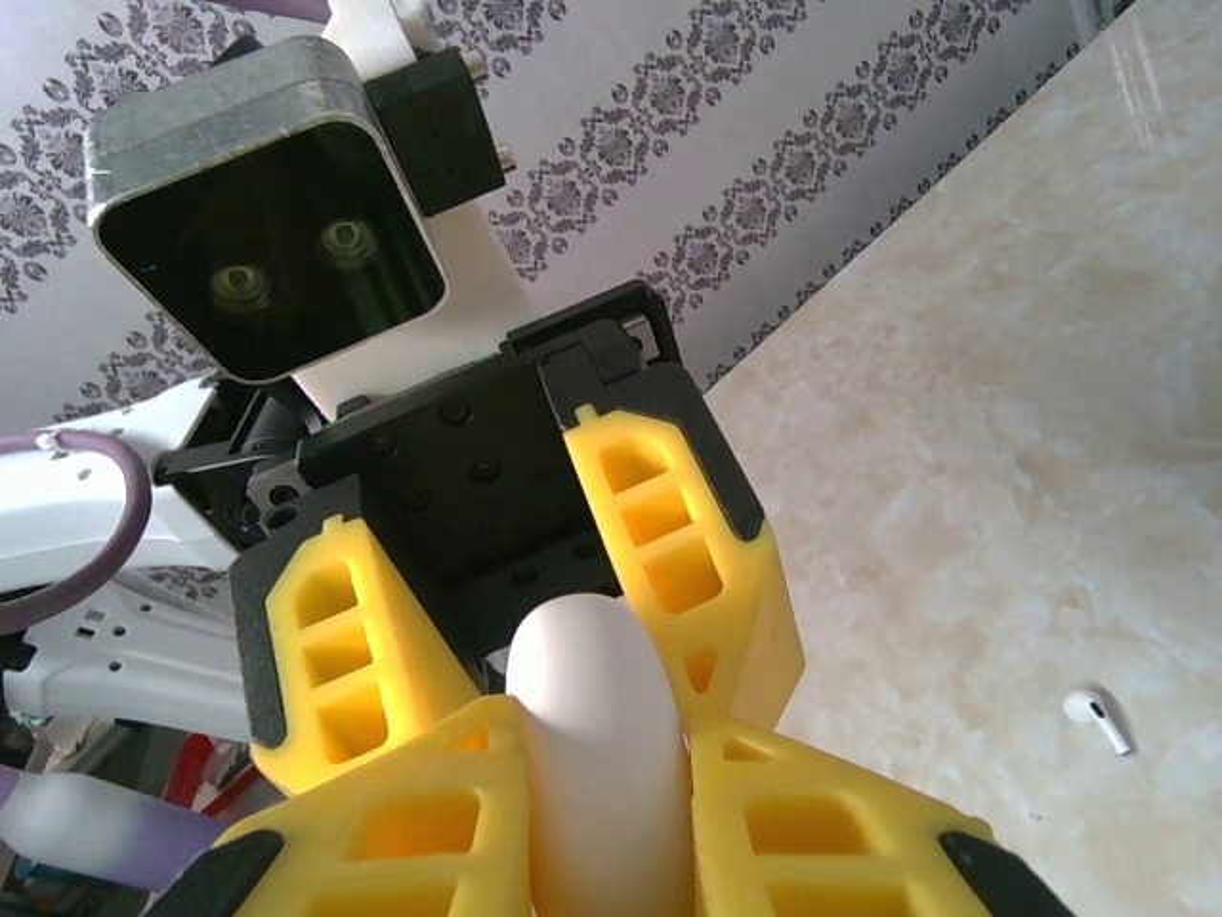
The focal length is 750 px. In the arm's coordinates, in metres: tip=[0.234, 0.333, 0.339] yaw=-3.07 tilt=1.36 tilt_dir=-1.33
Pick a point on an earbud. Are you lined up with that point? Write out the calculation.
Earbud: at (1083, 705)
Where the gripper would land if lowered vertically: (616, 750)
Offset right in the picture ≈ 0.035 m
Offset up in the picture ≈ 0.138 m
Picture right, in the arm's axes = (cos(yaw), sin(yaw)) = (cos(-3.07), sin(-3.07)) = (-0.997, -0.072)
Picture up, in the arm's axes = (-sin(yaw), cos(yaw)) = (0.072, -0.997)
Move = offset right * picture right + offset up * picture up = 0.035 * (-0.997, -0.072) + 0.138 * (0.072, -0.997) = (-0.025, -0.140) m
Target = tip + move = (0.234, 0.333) + (-0.025, -0.140) = (0.209, 0.193) m
Length of the move = sqrt((-0.025)^2 + (-0.140)^2) = 0.142 m
Lined up (within 0.02 m)? 0.142 >= 0.02, so no
